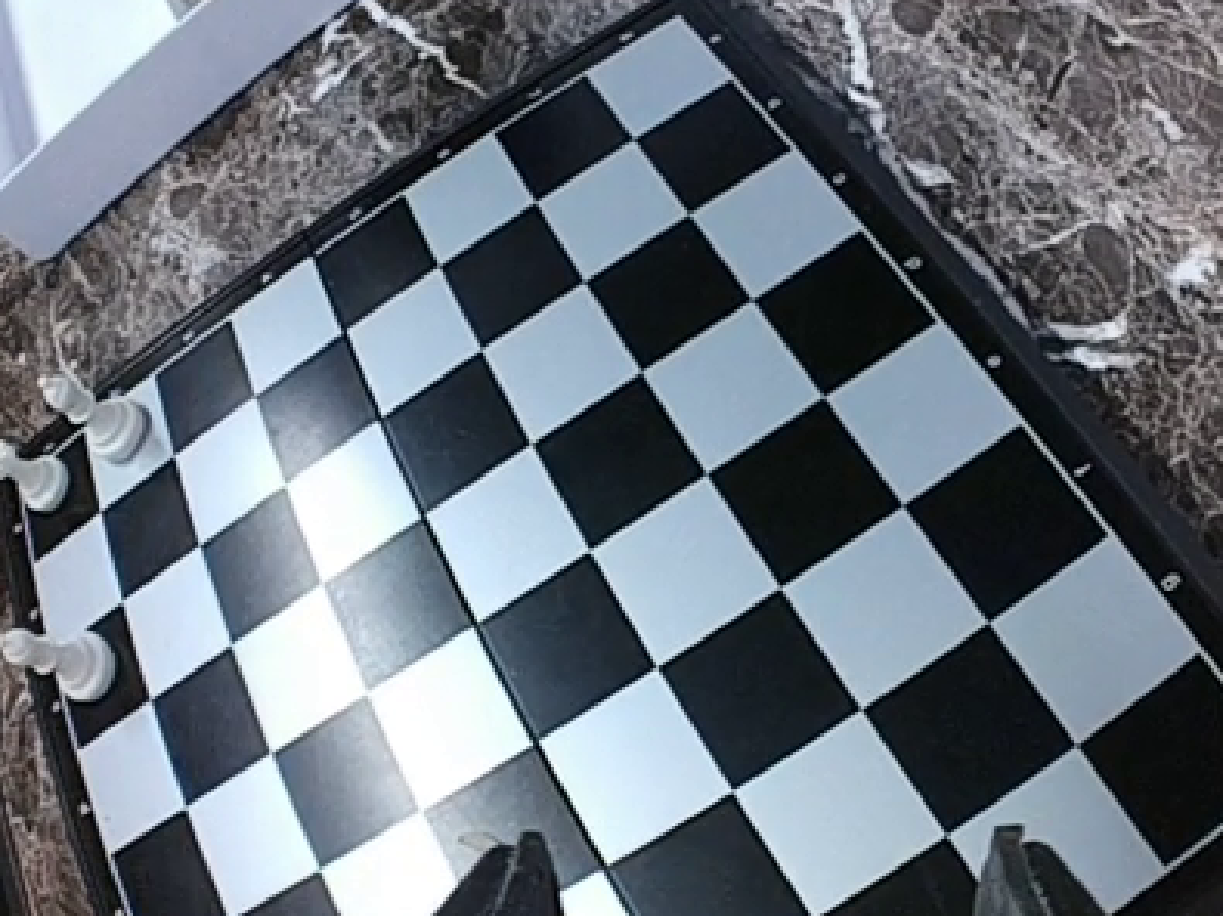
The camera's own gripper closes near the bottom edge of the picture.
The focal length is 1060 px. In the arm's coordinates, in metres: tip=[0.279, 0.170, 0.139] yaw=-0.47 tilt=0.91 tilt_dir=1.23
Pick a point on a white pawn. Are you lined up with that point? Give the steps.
White pawn: pixel (38, 478)
Where the gripper would land, going straight down: (865, 869)
Error right in the picture ≈ -0.241 m
Error up in the picture ≈ 0.093 m
Picture right, in the arm's axes = (cos(yaw), sin(yaw)) = (cos(-0.47), sin(-0.47)) = (0.892, -0.453)
Picture up, in the arm's axes = (-sin(yaw), cos(yaw)) = (0.453, 0.892)
Move = error right · picture right + error up · picture up = -0.241 · (0.892, -0.453) + 0.093 · (0.453, 0.892) = (-0.173, 0.192) m
Goal = tip + move = (0.279, 0.170) + (-0.173, 0.192) = (0.106, 0.362) m
Length of the move = √((-0.173)² + 0.192²) = 0.258 m
Lined up (within 0.02 m)? 0.258 ≥ 0.02, so no
